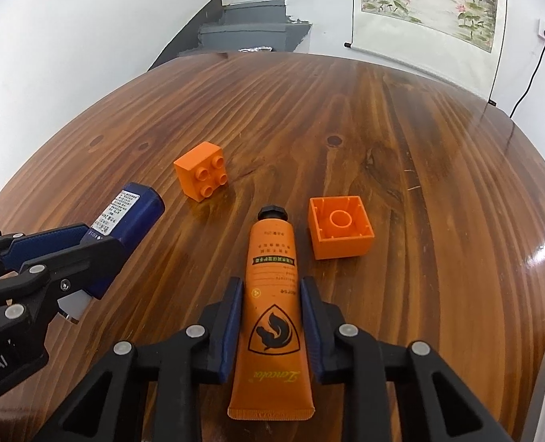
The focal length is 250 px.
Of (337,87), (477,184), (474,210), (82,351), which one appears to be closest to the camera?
(82,351)

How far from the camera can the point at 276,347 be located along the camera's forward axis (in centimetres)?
9.6

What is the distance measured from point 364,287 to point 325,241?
3.8cm

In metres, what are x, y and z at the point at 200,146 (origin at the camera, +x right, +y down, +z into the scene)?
(-0.053, -0.055, 0.171)

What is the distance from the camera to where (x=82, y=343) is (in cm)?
10.5

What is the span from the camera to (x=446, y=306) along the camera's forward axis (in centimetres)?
11.6

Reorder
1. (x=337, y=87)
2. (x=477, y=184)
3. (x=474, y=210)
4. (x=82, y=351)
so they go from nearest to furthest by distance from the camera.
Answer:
(x=82, y=351) < (x=474, y=210) < (x=477, y=184) < (x=337, y=87)

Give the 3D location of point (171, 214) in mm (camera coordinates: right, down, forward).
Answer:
(-74, -5, 171)

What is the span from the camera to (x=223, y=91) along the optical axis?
32.9 centimetres

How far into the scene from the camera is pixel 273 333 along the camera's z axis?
0.099 m

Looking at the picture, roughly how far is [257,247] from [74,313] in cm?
10.5

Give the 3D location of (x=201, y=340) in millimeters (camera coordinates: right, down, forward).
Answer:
(-24, 41, 74)

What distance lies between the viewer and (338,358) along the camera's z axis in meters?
0.069

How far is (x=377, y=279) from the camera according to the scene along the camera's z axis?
0.435ft

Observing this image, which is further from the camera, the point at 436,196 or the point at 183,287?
the point at 436,196

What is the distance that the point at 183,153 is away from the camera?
0.222 meters

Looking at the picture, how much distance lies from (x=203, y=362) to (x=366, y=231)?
0.104 meters

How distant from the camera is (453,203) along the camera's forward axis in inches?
6.71

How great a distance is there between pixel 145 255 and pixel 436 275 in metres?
0.192

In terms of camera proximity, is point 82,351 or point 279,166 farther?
point 279,166

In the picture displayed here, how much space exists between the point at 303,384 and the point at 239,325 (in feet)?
0.130

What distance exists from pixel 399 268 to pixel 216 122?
9.33 inches

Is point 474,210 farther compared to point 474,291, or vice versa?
point 474,210
